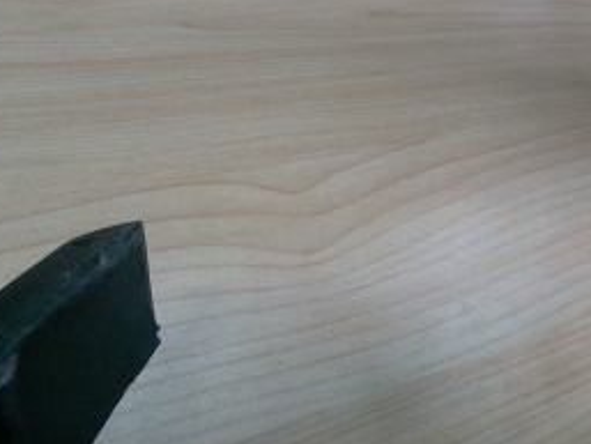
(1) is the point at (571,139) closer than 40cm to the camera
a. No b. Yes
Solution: b
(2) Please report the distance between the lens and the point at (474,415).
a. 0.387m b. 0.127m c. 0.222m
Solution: b
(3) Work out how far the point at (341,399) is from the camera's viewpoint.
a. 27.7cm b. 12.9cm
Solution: b
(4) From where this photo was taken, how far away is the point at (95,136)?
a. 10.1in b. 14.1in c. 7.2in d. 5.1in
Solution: c
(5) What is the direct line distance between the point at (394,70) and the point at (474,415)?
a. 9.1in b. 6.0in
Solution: b
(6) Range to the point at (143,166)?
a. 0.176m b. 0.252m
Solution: a
